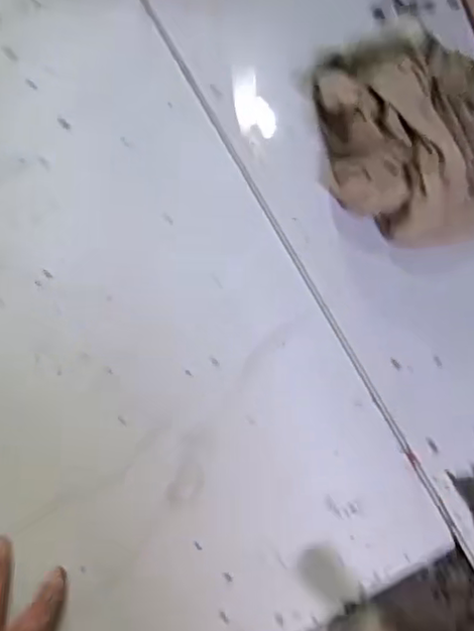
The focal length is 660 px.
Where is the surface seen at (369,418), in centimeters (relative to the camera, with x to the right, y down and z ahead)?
(10.3, 8.0, 50.3)

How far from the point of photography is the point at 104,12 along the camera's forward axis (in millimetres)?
639

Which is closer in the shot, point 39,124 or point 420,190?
point 420,190

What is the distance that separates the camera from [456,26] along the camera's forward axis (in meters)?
0.634

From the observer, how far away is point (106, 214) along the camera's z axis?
22.55 inches

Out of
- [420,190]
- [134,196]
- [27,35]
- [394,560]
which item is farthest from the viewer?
[27,35]

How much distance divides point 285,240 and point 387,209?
8.7cm

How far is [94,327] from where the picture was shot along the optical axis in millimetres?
534

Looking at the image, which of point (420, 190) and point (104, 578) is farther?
point (420, 190)

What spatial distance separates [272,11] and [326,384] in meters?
0.372

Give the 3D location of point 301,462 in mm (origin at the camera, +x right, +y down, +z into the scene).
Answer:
(48, 110, 489)

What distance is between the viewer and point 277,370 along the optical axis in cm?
51.8

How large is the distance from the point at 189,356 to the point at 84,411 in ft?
0.296

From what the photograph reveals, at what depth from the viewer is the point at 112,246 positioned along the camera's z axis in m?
0.564

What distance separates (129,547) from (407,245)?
31.5 cm

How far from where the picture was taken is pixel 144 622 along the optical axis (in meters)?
0.457

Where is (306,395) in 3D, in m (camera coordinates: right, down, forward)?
(0.054, 0.062, 0.508)

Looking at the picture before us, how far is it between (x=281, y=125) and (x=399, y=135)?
110 mm

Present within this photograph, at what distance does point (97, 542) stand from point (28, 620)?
6.6 cm

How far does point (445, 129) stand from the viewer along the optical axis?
0.533 meters

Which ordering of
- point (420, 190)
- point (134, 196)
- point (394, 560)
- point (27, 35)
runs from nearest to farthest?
point (394, 560), point (420, 190), point (134, 196), point (27, 35)

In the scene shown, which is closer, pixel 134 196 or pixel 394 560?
pixel 394 560

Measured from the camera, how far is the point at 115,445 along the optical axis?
0.496 m
